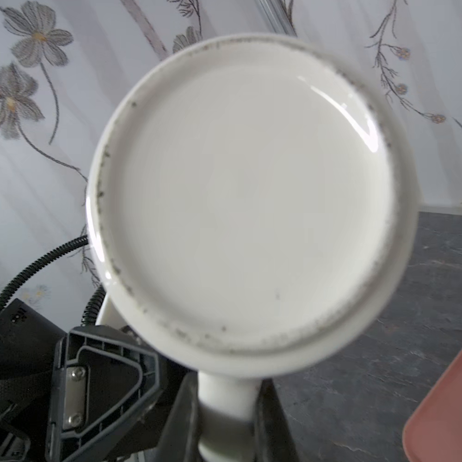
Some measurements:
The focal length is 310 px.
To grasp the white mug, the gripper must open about 2.6 inches.
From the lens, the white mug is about 2.6 inches away.
